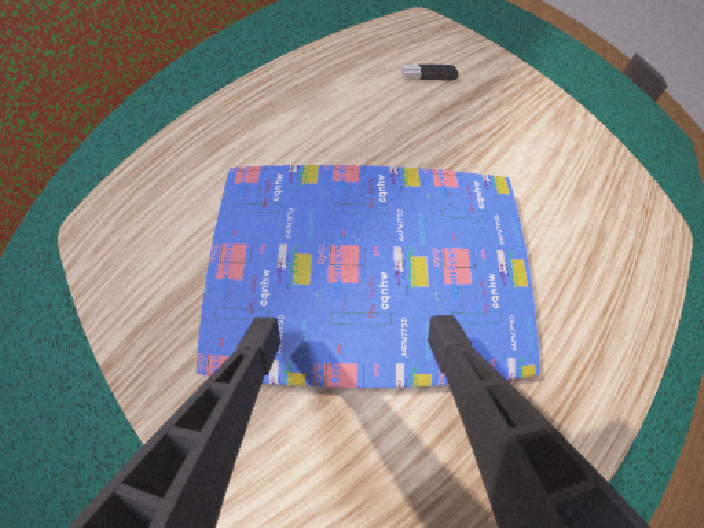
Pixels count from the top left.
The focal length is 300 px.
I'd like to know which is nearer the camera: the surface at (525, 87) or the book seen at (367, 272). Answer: I'd say the book seen at (367, 272).
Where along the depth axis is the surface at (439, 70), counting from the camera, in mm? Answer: Roughly 217 millimeters from the viewpoint.
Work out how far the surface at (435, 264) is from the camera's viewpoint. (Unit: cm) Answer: It's roughly 15.2 centimeters from the lens.
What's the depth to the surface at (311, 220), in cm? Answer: About 16.0 centimeters from the camera.
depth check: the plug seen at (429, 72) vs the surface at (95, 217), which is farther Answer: the plug seen at (429, 72)
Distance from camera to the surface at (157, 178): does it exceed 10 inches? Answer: no
